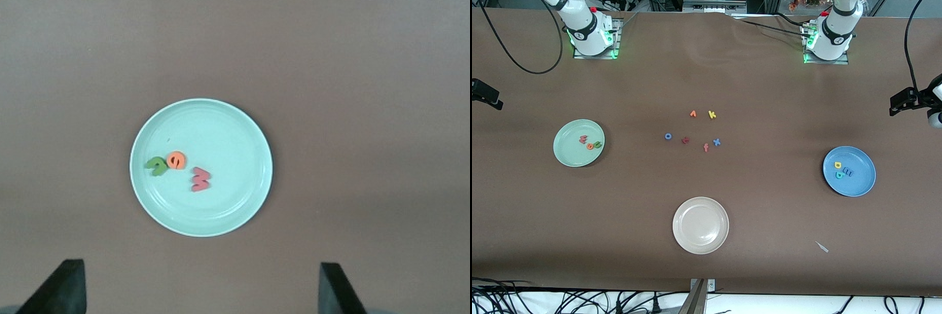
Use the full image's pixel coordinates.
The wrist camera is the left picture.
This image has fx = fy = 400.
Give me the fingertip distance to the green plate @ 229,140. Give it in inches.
15.9 in

